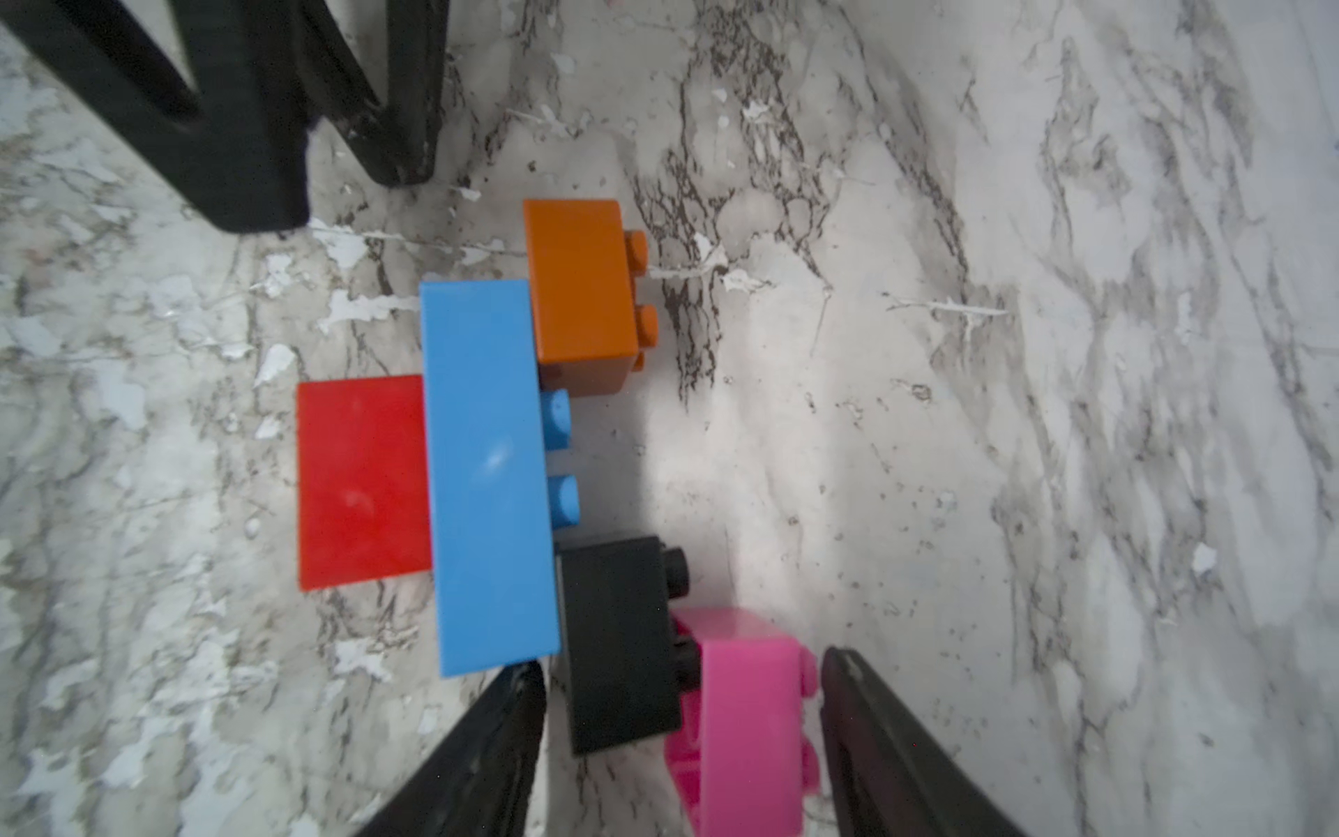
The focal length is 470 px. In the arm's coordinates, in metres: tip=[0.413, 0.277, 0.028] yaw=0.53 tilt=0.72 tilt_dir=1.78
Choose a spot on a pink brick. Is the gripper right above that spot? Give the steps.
Pink brick: at (746, 711)
Spot straight below the gripper: (675, 683)
Offset right in the picture ~ 0.007 m
Offset up in the picture ~ 0.000 m
Picture right, in the arm's axes = (cos(yaw), sin(yaw)) = (cos(0.53), sin(0.53)) = (0.863, 0.506)
Picture up, in the arm's axes = (-sin(yaw), cos(yaw)) = (-0.506, 0.863)
Move = offset right * picture right + offset up * picture up = 0.007 * (0.863, 0.506) + 0.000 * (-0.506, 0.863) = (0.006, 0.004) m
New position = tip + move = (0.413, 0.277) + (0.006, 0.004) = (0.419, 0.281) m
Length of the move = sqrt(0.006**2 + 0.004**2) = 0.007 m
Lined up (within 0.02 m)? 0.007 < 0.02, so yes
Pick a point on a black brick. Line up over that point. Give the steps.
Black brick: at (616, 636)
Spot straight below the gripper: (675, 683)
Offset right in the picture ~ -0.015 m
Offset up in the picture ~ 0.011 m
Picture right, in the arm's axes = (cos(yaw), sin(yaw)) = (cos(0.53), sin(0.53)) = (0.863, 0.506)
Picture up, in the arm's axes = (-sin(yaw), cos(yaw)) = (-0.506, 0.863)
Move = offset right * picture right + offset up * picture up = -0.015 * (0.863, 0.506) + 0.011 * (-0.506, 0.863) = (-0.019, 0.002) m
New position = tip + move = (0.413, 0.277) + (-0.019, 0.002) = (0.394, 0.279) m
Length of the move = sqrt((-0.019)**2 + 0.002**2) = 0.019 m
Lined up before moving (within 0.02 m)? 0.019 < 0.02, so yes
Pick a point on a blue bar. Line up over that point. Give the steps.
Blue bar: at (484, 471)
Spot straight below the gripper: (675, 683)
Offset right in the picture ~ -0.038 m
Offset up in the picture ~ 0.038 m
Picture right, in the arm's axes = (cos(yaw), sin(yaw)) = (cos(0.53), sin(0.53)) = (0.863, 0.506)
Picture up, in the arm's axes = (-sin(yaw), cos(yaw)) = (-0.506, 0.863)
Move = offset right * picture right + offset up * picture up = -0.038 * (0.863, 0.506) + 0.038 * (-0.506, 0.863) = (-0.052, 0.014) m
New position = tip + move = (0.413, 0.277) + (-0.052, 0.014) = (0.361, 0.291) m
Length of the move = sqrt((-0.052)**2 + 0.014**2) = 0.054 m
Lined up before moving (within 0.02 m)? 0.054 >= 0.02, so no
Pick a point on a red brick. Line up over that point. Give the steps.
Red brick: at (360, 479)
Spot straight below the gripper: (675, 683)
Offset right in the picture ~ -0.058 m
Offset up in the picture ~ 0.035 m
Picture right, in the arm's axes = (cos(yaw), sin(yaw)) = (cos(0.53), sin(0.53)) = (0.863, 0.506)
Picture up, in the arm's axes = (-sin(yaw), cos(yaw)) = (-0.506, 0.863)
Move = offset right * picture right + offset up * picture up = -0.058 * (0.863, 0.506) + 0.035 * (-0.506, 0.863) = (-0.068, 0.001) m
New position = tip + move = (0.413, 0.277) + (-0.068, 0.001) = (0.345, 0.278) m
Length of the move = sqrt((-0.068)**2 + 0.001**2) = 0.068 m
Lined up before moving (within 0.02 m)? 0.068 >= 0.02, so no
